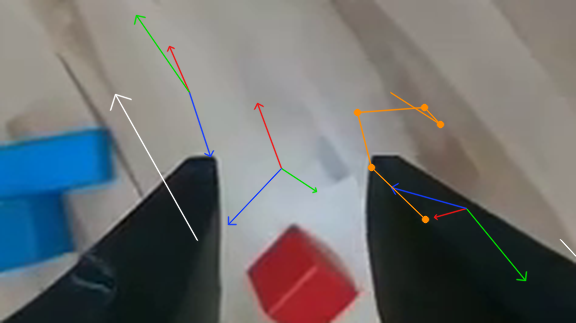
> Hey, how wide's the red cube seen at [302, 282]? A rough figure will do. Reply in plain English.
Something like 0.04 metres.
